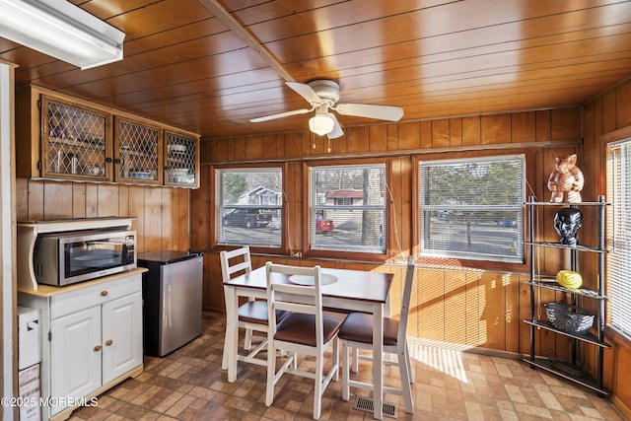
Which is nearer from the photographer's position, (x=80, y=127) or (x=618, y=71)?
(x=618, y=71)

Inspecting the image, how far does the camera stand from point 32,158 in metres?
2.23

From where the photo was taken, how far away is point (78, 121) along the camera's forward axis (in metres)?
2.55

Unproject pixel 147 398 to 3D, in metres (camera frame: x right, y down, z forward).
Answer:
(-1.27, 1.42, 2.37)

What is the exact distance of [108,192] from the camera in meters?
3.12

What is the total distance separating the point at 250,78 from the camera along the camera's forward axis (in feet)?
7.10

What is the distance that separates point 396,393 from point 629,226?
2069mm

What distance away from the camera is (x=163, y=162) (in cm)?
339

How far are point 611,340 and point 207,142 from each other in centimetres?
451

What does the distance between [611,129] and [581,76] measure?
0.54m

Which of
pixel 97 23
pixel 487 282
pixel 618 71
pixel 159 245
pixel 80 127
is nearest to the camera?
pixel 97 23

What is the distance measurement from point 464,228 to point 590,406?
161cm

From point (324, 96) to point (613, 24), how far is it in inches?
60.6

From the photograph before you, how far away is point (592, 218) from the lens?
2631 mm

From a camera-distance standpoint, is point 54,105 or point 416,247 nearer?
point 54,105

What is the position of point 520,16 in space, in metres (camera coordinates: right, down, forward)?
(0.95, -0.90, 1.46)

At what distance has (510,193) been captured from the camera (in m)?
3.02

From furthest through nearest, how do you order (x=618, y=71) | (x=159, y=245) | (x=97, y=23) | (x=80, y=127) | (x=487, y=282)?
(x=159, y=245)
(x=487, y=282)
(x=80, y=127)
(x=618, y=71)
(x=97, y=23)

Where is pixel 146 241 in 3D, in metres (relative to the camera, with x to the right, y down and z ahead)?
(-1.91, 0.35, 3.56)

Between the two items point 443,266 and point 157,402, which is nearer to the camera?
point 157,402

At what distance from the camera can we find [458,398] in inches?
94.3

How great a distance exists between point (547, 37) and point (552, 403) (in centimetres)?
248

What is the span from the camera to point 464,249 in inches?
125
